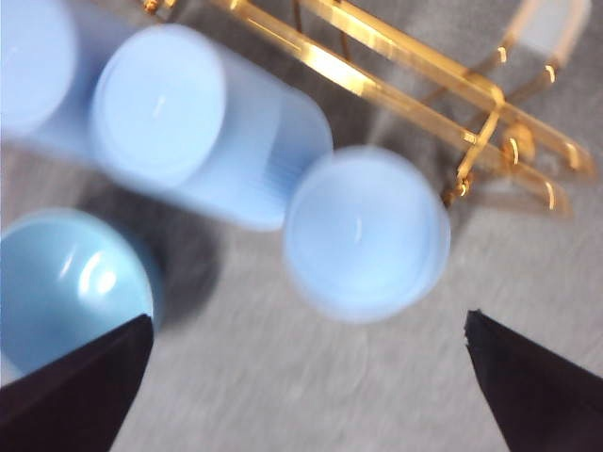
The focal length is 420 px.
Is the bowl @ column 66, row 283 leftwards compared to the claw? yes
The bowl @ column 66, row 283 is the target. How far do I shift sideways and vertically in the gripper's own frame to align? It's 176 millimeters left and 80 millimeters down in the gripper's frame.
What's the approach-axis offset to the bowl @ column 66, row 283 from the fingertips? Around 169 millimeters to go.
